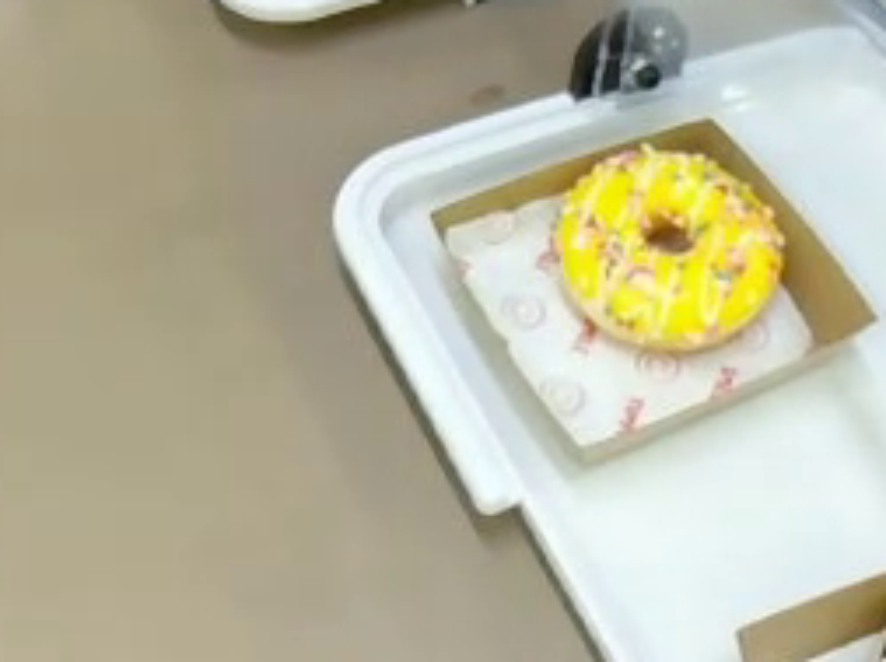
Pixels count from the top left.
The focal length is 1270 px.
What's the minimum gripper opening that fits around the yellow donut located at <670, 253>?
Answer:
about 9.5 centimeters
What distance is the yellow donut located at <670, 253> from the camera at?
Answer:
about 51.5 centimeters
